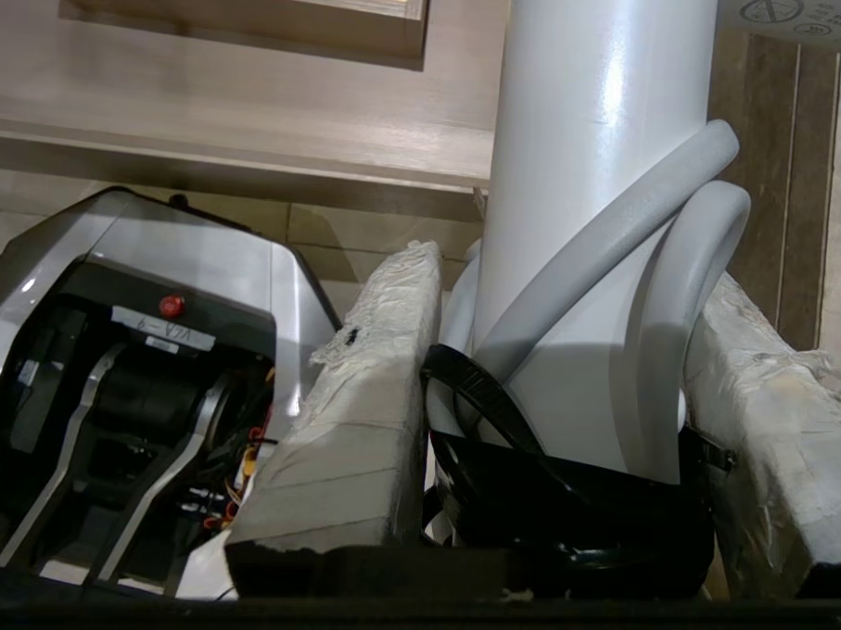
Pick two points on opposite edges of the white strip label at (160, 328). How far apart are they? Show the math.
Physical size ≈ 12.6 cm
Endpoints: (112, 313), (213, 345)
Apparent size = √((213 − 112)² + (345 − 313)²) = 106 px
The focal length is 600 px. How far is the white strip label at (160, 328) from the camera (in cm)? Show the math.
Depth = focal length × physical size / apparent size = 600 × 12.6 / 106 = 71.3 cm
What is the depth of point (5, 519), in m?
0.70
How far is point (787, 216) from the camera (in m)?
0.58
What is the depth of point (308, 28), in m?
0.70
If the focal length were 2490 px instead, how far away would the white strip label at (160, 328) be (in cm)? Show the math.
Depth = focal length × physical size / apparent size = 2490 × 12.6 / 106 = 296.0 cm
